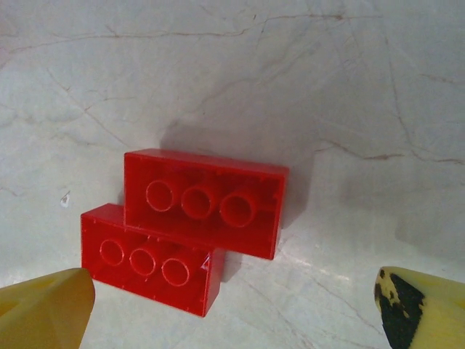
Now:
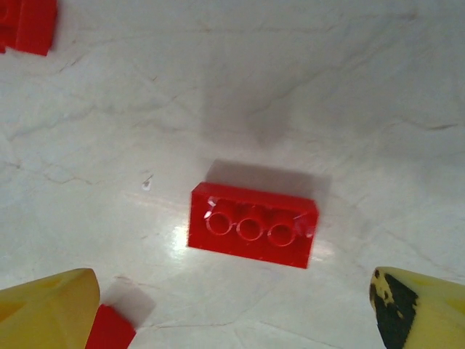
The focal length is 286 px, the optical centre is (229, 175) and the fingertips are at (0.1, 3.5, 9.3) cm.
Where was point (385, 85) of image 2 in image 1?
[309, 100]
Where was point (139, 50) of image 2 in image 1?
[54, 58]
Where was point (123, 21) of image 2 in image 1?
[39, 27]
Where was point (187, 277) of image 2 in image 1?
[105, 305]
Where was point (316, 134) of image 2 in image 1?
[231, 157]
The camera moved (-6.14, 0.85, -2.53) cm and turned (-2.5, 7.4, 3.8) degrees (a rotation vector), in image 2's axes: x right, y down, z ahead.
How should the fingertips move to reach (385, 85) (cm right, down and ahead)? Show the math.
In image 1: (309, 100)
Lens distortion: small
Corrected for the turn = (309, 100) rotated by (2.5, -7.4, -3.8) degrees = (266, 85)
Shift in x = 266 − 385 = -119 px
Pixels from centre = 266 − 229 = 37 px
Depth = (focal length × move right − pixels from centre × move ahead) / shift = (286 × (-6.14) − 37 × (-2.53)) / (-119) = (-1756.04 − (-93.61)) / (-119) = -1662.43 / (-119) = 14.0 cm
Right of the camera = (x − centre x) × depth / focal length = (385 − 229) × 14.0 / 286 = 7.6 cm
Down from the camera = (y − centre y) × depth / focal length = (85 − 175) × 14.0 / 286 = -4.4 cm
Offset = (right, down, depth) − fingertips = (7.6, -4.4, 14.0) − (0.1, 3.5, 9.3) = (7.5, -7.9, 4.7) cm
Between the fingers? no
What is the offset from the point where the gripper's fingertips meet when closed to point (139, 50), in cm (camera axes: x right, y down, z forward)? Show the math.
In image 1: (54, 58)
Lens distortion: small
Corrected for the turn = (54, 58) rotated by (2.5, -7.4, -3.8) degrees = (-15, 45)
Shift in x = -15 − 139 = -154 px
Pixels from centre = -15 − 229 = -244 px
Depth = (focal length × move right − pixels from centre × move ahead) / shift = (286 × (-6.14) − (-244) × (-2.53)) / (-154) = (-1756.04 − 617.32) / (-154) = -2373.36 / (-154) = 15.4 cm
Right of the camera = (x − centre x) × depth / focal length = (139 − 229) × 15.4 / 286 = -4.8 cm
Down from the camera = (y − centre y) × depth / focal length = (50 − 175) × 15.4 / 286 = -6.7 cm
Offset = (right, down, depth) − fingertips = (-4.8, -6.7, 15.4) − (0.1, 3.5, 9.3) = (-4.9, -10.2, 6.1) cm
Between the fingers? no
